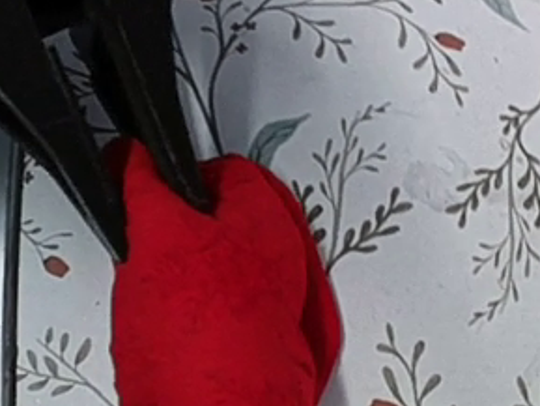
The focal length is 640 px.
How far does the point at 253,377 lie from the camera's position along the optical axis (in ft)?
0.413

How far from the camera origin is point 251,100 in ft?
0.688

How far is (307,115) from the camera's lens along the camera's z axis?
20.7cm

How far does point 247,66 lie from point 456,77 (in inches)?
2.89

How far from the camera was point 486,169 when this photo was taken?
19.6cm

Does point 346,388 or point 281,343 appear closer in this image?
point 281,343

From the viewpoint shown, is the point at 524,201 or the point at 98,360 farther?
the point at 524,201

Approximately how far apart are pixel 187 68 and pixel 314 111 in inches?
1.86

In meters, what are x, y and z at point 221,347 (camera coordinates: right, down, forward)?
(-0.010, 0.029, 0.128)

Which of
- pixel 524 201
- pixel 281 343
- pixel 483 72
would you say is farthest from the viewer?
pixel 483 72

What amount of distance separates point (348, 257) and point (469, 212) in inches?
1.62

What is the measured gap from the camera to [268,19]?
0.741 ft

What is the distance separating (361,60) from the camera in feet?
0.711

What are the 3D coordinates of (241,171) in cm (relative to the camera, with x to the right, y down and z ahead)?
(-0.8, -0.9, 17.6)

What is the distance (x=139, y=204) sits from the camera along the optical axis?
15.0cm

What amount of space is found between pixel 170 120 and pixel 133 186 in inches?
0.73

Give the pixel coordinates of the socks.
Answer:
(225, 307)

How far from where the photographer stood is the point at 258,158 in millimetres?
200
